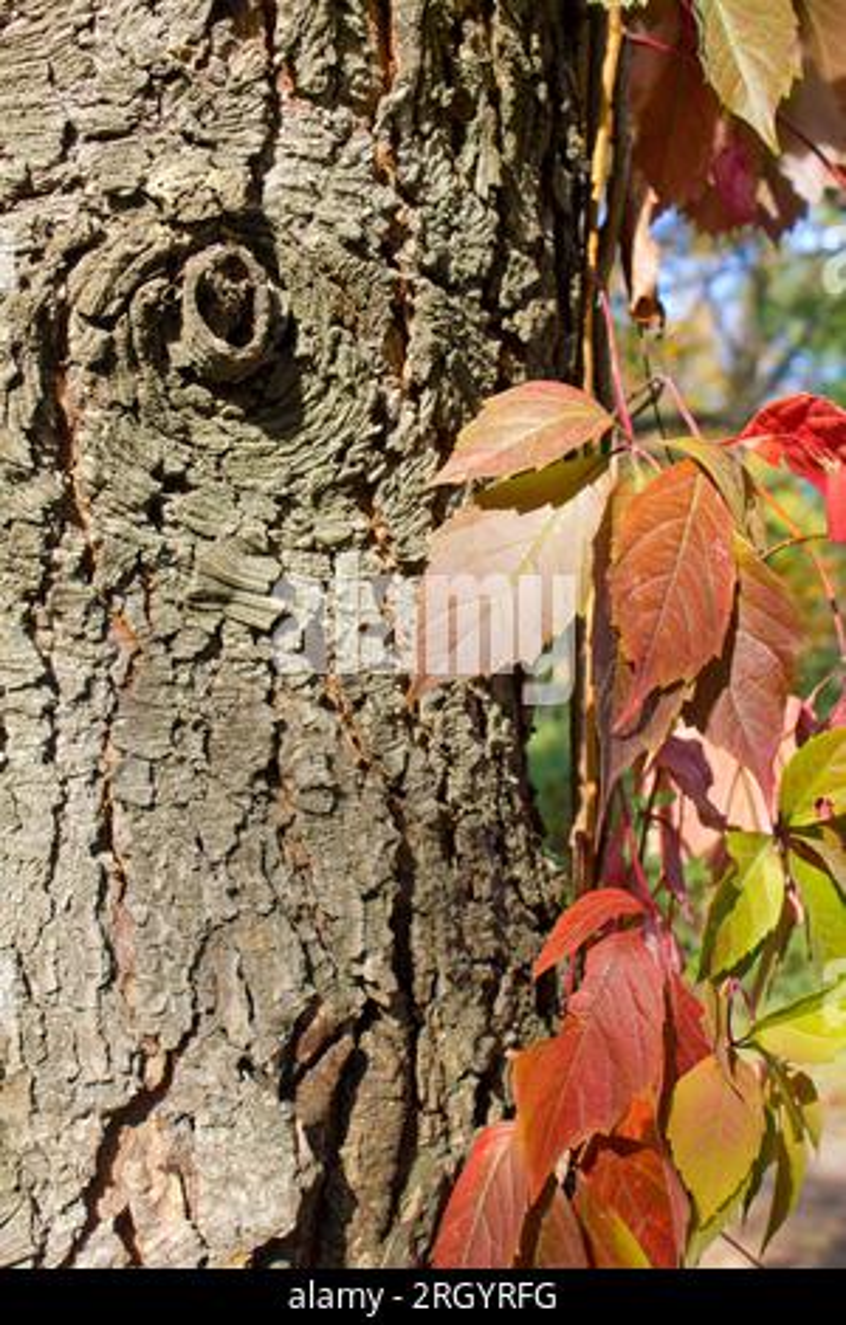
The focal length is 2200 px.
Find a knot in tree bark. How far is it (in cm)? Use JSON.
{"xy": [227, 314], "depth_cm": 82.7}
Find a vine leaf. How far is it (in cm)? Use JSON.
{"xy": [672, 582], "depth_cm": 80.1}
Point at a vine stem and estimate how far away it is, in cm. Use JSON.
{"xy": [602, 181], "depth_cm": 95.3}
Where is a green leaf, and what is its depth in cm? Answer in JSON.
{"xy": [714, 1131], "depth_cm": 82.6}
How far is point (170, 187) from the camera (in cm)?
82.1
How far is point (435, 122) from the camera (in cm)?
86.8
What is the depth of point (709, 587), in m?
0.804
